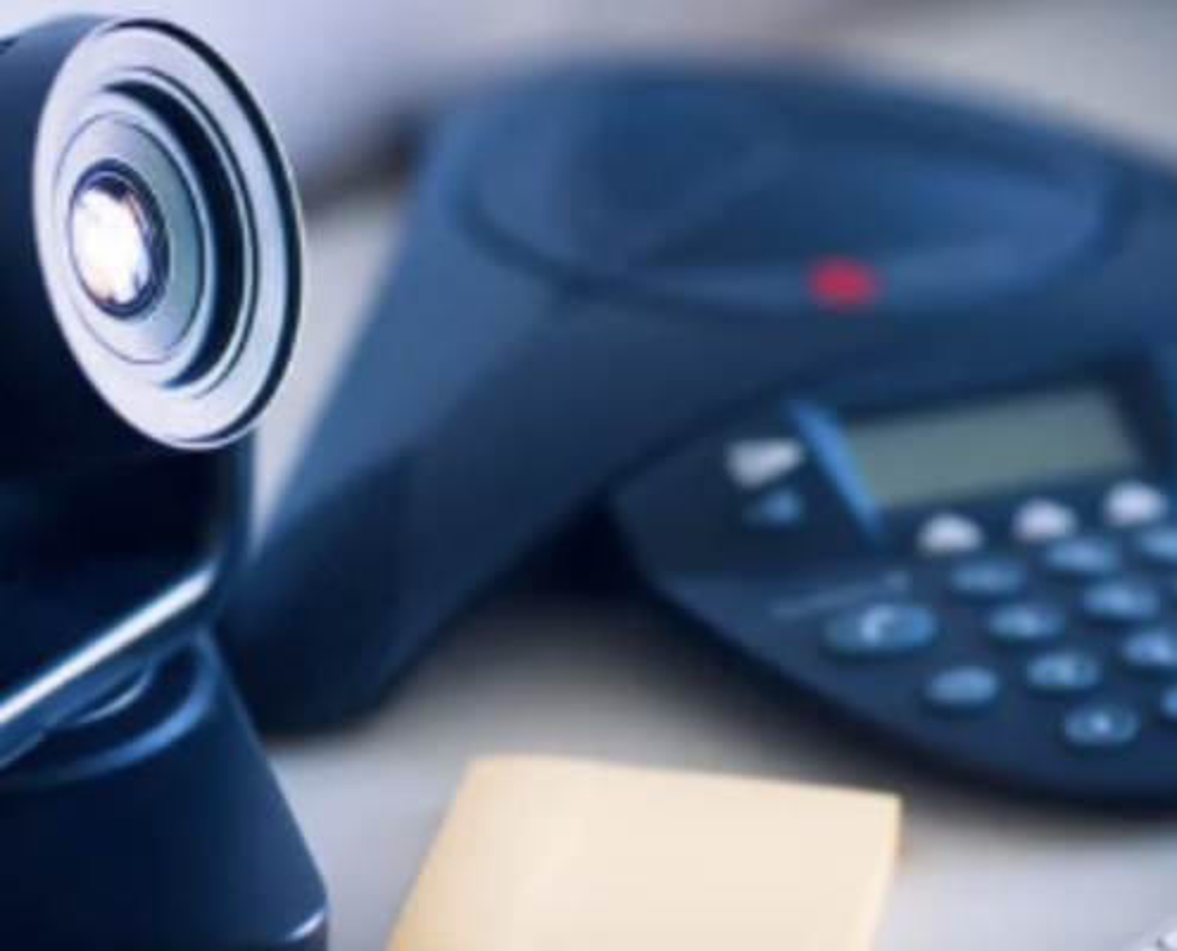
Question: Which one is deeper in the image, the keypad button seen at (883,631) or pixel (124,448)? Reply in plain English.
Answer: The keypad button seen at (883,631) lies farther out.

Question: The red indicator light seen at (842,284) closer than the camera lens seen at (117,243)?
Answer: No.

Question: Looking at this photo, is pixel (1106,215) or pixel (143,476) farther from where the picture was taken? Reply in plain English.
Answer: Pixel (1106,215) is the more distant one.

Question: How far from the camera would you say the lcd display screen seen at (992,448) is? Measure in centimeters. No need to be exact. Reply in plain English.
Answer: I'd say 85cm.

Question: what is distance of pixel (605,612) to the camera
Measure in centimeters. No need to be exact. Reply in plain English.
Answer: That's 85cm.

